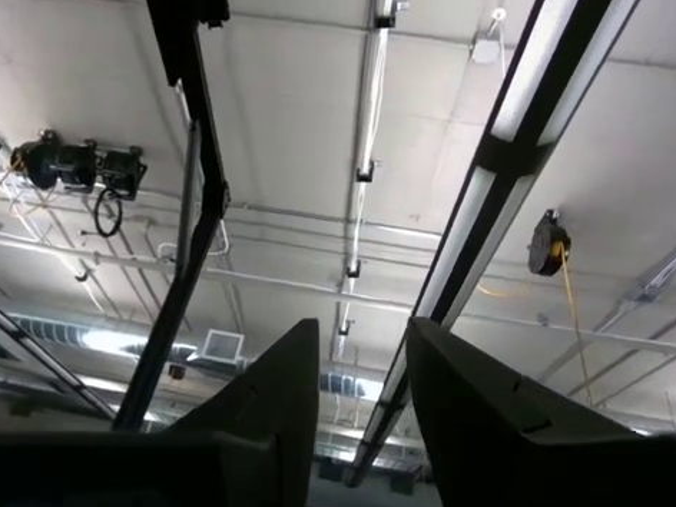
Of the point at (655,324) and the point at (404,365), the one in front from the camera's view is the point at (404,365).
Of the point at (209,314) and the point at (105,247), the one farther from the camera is the point at (209,314).
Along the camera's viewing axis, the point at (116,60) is 1.97 metres out.
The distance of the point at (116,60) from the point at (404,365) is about 2.02 metres.
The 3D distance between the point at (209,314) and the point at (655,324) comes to 3.17 metres.
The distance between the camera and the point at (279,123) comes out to 2.16 metres.
